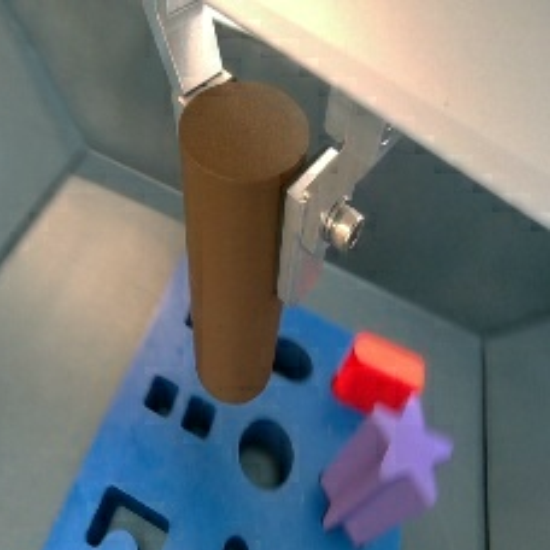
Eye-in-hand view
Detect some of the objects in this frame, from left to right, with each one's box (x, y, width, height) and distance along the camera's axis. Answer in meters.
purple star block: [321, 396, 133, 149], 0.190 m
red block: [333, 333, 92, 80], 0.274 m

